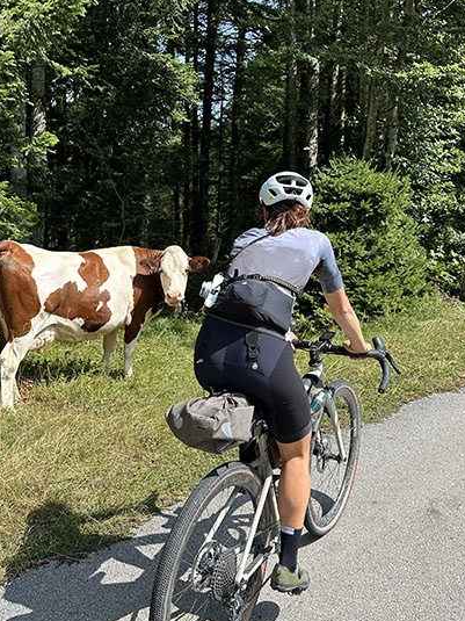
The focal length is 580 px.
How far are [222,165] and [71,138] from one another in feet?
39.1

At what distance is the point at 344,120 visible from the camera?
54.8 ft

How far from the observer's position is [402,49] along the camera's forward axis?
438 inches

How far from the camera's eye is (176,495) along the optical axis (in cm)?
388

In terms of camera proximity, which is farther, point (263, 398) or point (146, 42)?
point (146, 42)

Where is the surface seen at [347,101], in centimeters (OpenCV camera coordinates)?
(331, -606, 1716)

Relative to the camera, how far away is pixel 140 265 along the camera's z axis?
6.24 metres

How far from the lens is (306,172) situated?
48.6 feet

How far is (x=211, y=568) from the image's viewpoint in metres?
2.34

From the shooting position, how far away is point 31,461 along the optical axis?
13.3 feet

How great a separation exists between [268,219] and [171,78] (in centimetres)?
966

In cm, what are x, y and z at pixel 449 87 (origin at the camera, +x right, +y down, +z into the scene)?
(421, -434, 1165)

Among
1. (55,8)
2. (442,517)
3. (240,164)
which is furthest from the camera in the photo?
(240,164)

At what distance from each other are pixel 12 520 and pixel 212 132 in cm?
2132

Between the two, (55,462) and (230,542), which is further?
(55,462)

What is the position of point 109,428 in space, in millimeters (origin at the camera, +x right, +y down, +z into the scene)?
(-1003, 963, 4693)

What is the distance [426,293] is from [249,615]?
8.41 metres

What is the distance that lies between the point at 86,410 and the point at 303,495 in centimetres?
296

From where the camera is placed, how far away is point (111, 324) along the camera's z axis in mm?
5950

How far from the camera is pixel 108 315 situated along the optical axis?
588cm

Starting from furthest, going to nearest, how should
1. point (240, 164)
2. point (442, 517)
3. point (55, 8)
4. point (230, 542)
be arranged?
point (240, 164)
point (55, 8)
point (442, 517)
point (230, 542)

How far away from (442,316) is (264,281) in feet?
26.3

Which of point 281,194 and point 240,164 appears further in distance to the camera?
point 240,164
